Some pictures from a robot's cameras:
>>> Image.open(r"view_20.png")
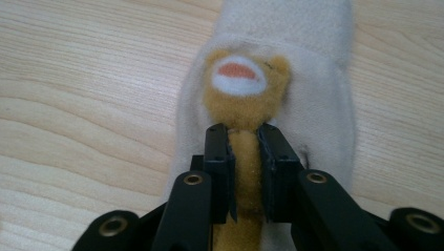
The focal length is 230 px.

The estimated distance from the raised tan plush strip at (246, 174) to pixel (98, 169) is 81 mm.
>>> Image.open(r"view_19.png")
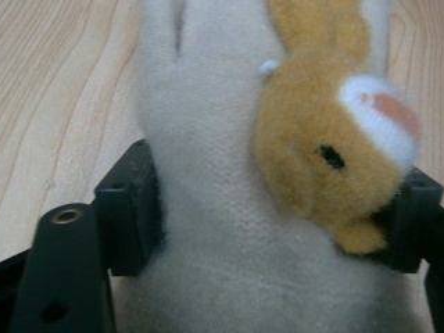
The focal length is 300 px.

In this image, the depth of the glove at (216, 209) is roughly 75 mm.
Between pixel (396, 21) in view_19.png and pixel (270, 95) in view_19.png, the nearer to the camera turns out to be pixel (270, 95) in view_19.png.
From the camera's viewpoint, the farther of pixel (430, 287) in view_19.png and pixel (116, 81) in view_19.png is pixel (116, 81) in view_19.png.
